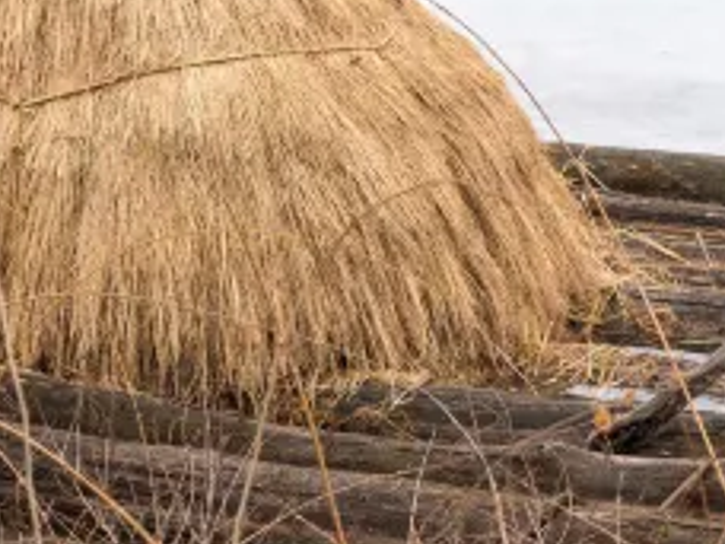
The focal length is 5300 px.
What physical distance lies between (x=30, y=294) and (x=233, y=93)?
0.76 m

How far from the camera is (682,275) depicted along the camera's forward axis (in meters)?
11.1

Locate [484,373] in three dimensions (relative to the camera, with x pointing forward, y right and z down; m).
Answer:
(9.89, 0.23, 0.19)

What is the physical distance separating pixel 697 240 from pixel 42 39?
2.01 metres

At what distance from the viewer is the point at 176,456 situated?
9001 mm

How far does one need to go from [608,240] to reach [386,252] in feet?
5.06

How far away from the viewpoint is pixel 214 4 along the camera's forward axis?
32.5ft

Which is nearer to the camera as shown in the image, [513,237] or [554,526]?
[554,526]

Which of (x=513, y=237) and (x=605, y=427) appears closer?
(x=605, y=427)

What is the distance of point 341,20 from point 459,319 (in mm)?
690

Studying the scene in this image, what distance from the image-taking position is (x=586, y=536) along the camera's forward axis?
8.62m

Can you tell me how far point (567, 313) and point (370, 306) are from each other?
2.93ft

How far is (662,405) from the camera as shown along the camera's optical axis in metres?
9.17

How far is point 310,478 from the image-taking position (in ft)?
29.4

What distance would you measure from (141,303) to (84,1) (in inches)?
27.7

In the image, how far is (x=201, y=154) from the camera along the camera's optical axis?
31.4 feet

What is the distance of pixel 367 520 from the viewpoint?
8915 millimetres

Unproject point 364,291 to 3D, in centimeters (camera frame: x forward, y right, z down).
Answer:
(961, 0, 3)

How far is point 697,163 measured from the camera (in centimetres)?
1201

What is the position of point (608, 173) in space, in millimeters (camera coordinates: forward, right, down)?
(12041, 561, -224)

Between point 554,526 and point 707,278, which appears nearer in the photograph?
point 554,526
